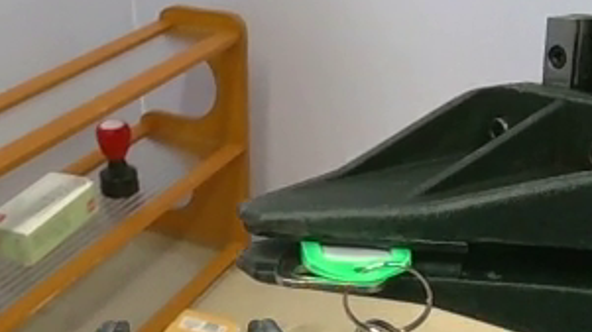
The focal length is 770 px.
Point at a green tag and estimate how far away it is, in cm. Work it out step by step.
Position in the image: (345, 266)
Endpoints: (304, 262), (406, 269)
Size in the image = sqrt((406 - 304)**2 + (269 - 262)**2) = 102 px
True size ~ 2.1 cm
Depth = focal length * true size / size in the image = 770 * 2.1 / 102 = 15.9 cm
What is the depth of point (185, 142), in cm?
92.7
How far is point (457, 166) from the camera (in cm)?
17.2
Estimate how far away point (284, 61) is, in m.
0.887
